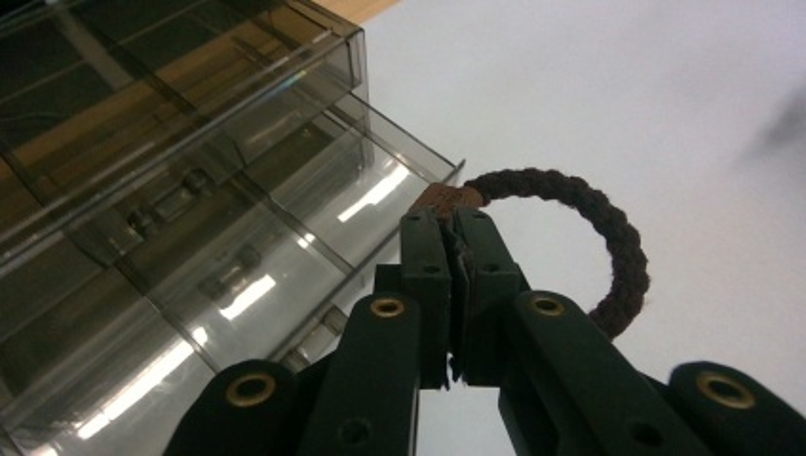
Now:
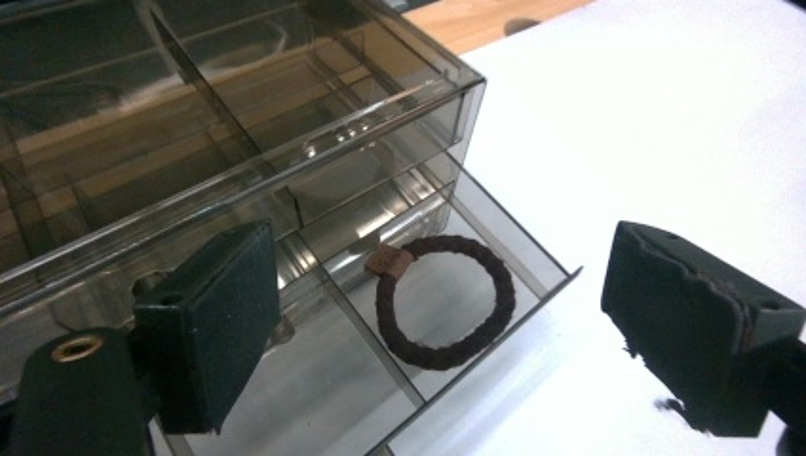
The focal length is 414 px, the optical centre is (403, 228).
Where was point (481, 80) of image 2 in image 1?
[359, 30]
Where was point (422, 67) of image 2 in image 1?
[315, 28]
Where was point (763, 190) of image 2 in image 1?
[636, 90]
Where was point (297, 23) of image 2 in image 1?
[217, 14]
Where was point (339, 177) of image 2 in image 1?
[264, 121]
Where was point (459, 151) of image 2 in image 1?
[362, 92]
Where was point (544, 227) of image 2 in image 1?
[458, 149]
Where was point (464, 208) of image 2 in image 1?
[377, 137]
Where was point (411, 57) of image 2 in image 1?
[306, 22]
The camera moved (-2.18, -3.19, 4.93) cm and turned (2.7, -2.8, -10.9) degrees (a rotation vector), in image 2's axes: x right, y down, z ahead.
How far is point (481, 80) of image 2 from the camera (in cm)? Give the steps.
Match in image 1: (359, 30)
Lens distortion: small
With the camera's turn undone = (359, 30) rotated by (-2.7, 2.8, 10.9) degrees = (415, 51)
Shift in x = 415 - 481 = -66 px
Pixels from centre = 415 - 403 = 12 px
Depth = (focal length * move right - pixels from centre * move ahead) / shift = (414 * (-2.18) - 12 * 4.93) / (-66) = (-902.52 - 59.16) / (-66) = -961.68 / (-66) = 14.6 cm
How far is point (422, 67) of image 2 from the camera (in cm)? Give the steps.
Match in image 1: (315, 28)
Lens distortion: small
With the camera's turn undone = (315, 28) rotated by (-2.7, 2.8, 10.9) degrees = (374, 42)
Shift in x = 374 - 422 = -48 px
Pixels from centre = 374 - 403 = -29 px
Depth = (focal length * move right - pixels from centre * move ahead) / shift = (414 * (-2.18) - (-29) * 4.93) / (-48) = (-902.52 - (-142.97)) / (-48) = -759.55 / (-48) = 15.8 cm
